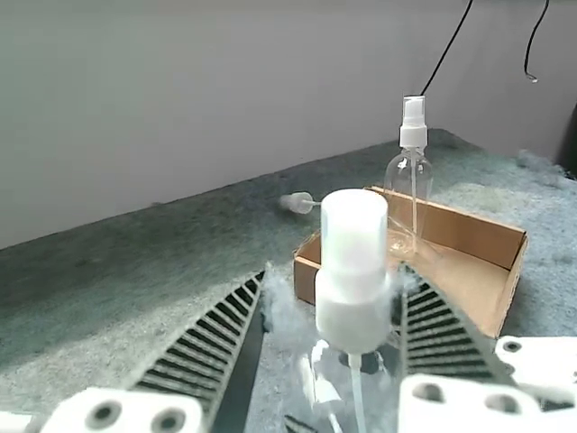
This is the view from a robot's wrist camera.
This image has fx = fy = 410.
Q: For the point at (482, 198) and the point at (436, 110), which is farther from the camera? Format: JSON
A: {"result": "point at (436, 110)"}
Q: For the point at (393, 29) and the point at (168, 139), which is farther from the camera? Format: JSON
A: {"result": "point at (393, 29)"}
Q: For the point at (112, 401) and the point at (130, 208), which is farther from the camera? Format: JSON
A: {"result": "point at (130, 208)"}
Q: distance from camera to the point at (459, 41), in meters? Format: JSON
A: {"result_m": 0.692}
Q: In the actual world, the point at (459, 41) is how far from the point at (112, 401), in meters? Format: JSON
A: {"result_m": 0.770}
